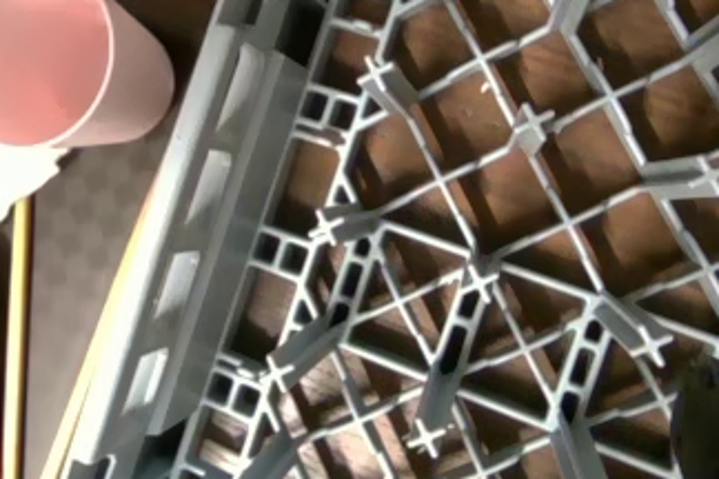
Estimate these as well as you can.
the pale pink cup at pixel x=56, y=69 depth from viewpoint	0.32m.
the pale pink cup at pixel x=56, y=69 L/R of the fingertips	Left.
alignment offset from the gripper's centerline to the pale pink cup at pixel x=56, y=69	0.11m to the left / 0.03m down.
